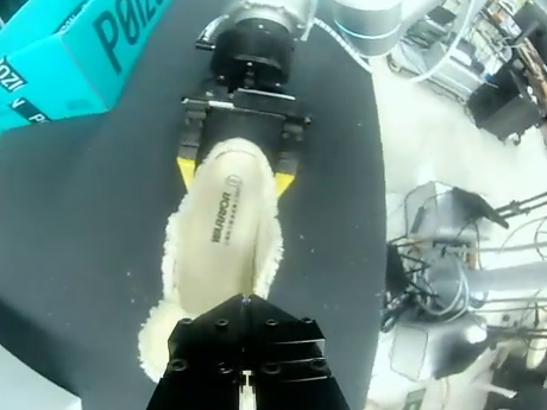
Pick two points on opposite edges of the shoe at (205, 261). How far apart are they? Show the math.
Actual span ≈ 7.7 cm
Opposite edges: (164, 251), (272, 278)
Span in the image = √((272 − 164)² + (278 − 251)²) = 111 px
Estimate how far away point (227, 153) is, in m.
0.246
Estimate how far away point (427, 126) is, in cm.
121.2
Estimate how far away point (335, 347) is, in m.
0.238
